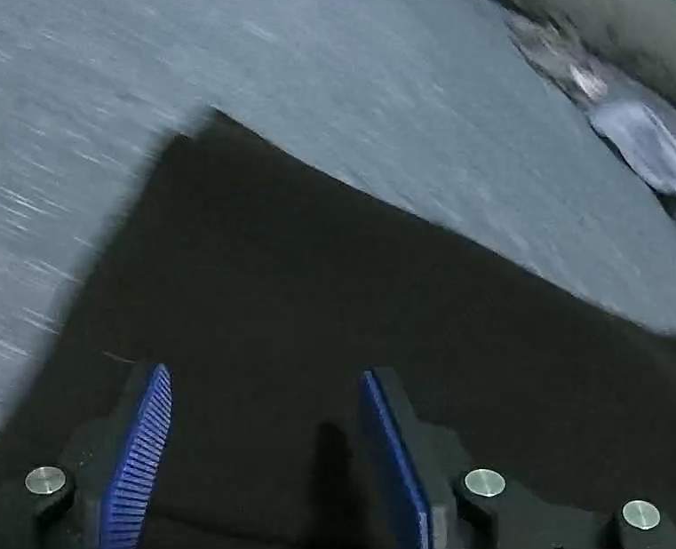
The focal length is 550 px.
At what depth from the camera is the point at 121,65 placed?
0.950 ft

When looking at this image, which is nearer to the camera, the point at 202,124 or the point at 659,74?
the point at 202,124

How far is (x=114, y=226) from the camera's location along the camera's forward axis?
0.22m

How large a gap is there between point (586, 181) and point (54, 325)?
1.525ft

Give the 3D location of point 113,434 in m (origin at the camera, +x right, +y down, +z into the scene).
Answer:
(-0.036, 0.027, 0.084)

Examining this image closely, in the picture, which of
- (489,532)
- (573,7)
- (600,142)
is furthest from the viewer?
(573,7)

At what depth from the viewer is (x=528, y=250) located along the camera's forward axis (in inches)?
14.13

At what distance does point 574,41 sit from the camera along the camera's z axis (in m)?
0.67

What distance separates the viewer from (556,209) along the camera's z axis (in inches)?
16.36

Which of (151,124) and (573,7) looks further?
(573,7)

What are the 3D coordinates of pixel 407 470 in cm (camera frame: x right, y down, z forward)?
(1.2, 3.1, 8.5)

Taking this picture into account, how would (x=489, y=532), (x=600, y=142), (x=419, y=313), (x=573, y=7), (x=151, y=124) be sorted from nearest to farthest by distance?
(x=489, y=532)
(x=419, y=313)
(x=151, y=124)
(x=600, y=142)
(x=573, y=7)

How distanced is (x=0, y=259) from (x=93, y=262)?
0.123ft

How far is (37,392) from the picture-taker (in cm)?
16.1

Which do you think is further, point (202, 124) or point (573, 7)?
point (573, 7)

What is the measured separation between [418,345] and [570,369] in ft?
0.31

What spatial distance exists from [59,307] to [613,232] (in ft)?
1.43

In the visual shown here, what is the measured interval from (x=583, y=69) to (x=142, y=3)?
0.57 meters

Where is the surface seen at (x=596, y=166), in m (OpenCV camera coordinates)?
(0.270, -0.105, 0.524)

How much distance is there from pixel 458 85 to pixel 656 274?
0.815ft

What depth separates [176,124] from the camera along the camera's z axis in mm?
278

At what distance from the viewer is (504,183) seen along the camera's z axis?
401mm

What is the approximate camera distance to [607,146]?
58.2cm
